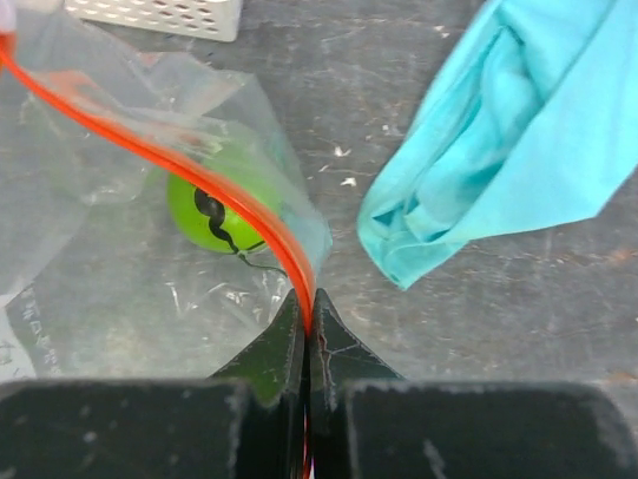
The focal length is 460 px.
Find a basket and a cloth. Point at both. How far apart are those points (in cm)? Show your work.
Basket: at (126, 1), depth: about 30.4 cm
Cloth: at (564, 81), depth: about 32.8 cm
Offset across the image: about 30.8 cm
Depth offset = 32.8 - 30.4 = 2.4 cm
Straight-line distance = sqrt(offset across the image^2 + depth offset^2) = sqrt(30.8^2 + 2.4^2) = 30.9 cm
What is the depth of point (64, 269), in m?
0.350
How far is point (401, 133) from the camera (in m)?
0.365
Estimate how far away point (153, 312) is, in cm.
35.4
